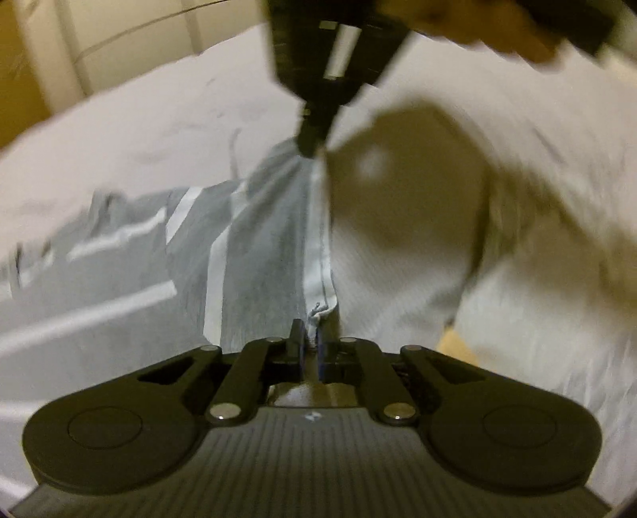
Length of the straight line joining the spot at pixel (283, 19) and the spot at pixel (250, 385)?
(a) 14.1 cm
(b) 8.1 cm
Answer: (a) 14.1 cm
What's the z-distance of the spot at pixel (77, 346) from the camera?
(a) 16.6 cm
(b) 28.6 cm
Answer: (a) 16.6 cm
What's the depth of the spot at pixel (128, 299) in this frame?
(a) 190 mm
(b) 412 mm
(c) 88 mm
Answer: (a) 190 mm
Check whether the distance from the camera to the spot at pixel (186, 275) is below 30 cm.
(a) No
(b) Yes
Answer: (b) Yes
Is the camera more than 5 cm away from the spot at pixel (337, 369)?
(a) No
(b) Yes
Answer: (b) Yes
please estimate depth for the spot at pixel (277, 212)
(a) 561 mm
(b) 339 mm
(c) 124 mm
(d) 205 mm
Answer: (d) 205 mm
